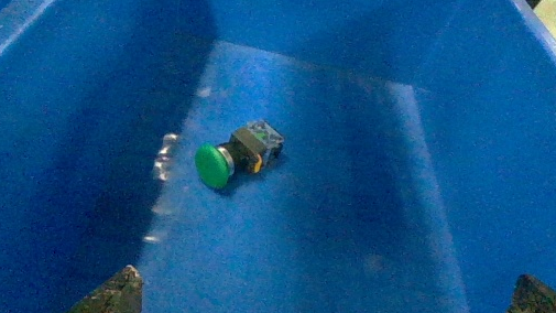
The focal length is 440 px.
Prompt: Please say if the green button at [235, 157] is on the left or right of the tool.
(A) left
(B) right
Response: A

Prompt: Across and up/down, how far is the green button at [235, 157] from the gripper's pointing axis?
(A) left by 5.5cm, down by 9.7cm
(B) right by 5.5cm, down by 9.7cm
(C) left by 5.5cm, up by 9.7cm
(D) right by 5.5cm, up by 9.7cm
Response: A

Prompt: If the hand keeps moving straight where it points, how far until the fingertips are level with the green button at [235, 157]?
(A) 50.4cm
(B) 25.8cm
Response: B

